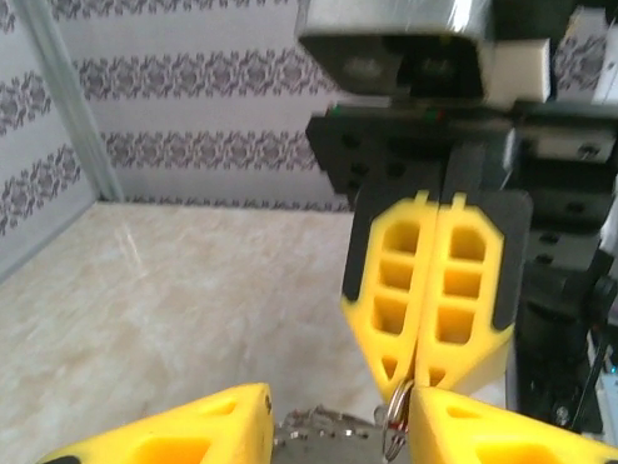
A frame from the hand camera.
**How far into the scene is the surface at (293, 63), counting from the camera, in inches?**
About 29.0 in.

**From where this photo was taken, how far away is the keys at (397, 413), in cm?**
Roughly 13.3 cm.

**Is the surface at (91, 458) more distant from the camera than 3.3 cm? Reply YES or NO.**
YES

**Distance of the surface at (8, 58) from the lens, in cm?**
Depth: 78.5 cm.

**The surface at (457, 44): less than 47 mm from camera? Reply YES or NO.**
NO

